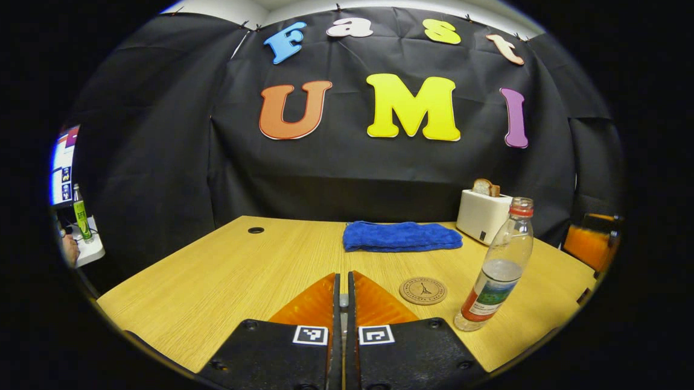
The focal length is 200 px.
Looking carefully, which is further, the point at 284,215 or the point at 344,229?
the point at 284,215

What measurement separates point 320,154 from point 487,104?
706mm

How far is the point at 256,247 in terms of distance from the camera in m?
0.44

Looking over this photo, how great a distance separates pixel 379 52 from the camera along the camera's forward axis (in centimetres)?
58.8

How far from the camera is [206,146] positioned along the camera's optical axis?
26.59 inches

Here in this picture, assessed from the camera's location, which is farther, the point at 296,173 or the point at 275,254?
the point at 296,173

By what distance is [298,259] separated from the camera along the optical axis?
0.40 m

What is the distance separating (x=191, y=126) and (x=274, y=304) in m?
0.84

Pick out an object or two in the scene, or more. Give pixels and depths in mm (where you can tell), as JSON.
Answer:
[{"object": "round coaster", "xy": [423, 290], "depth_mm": 284}, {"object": "water bottle", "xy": [499, 270]}, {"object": "folded blue towel", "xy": [401, 237], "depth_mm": 475}]

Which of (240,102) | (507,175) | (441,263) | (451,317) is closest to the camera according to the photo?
(451,317)

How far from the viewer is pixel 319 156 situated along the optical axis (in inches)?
25.80

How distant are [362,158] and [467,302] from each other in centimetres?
55.7

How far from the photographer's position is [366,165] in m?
0.63

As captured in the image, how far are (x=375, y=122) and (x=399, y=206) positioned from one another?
1.121 feet

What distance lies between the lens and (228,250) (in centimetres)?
40.0

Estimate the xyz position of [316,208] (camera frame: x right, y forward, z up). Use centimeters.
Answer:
(-11.0, 68.8, -5.4)

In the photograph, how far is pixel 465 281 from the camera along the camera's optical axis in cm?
29.2

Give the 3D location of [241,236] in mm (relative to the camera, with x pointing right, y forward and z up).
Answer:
(-310, 494, -139)
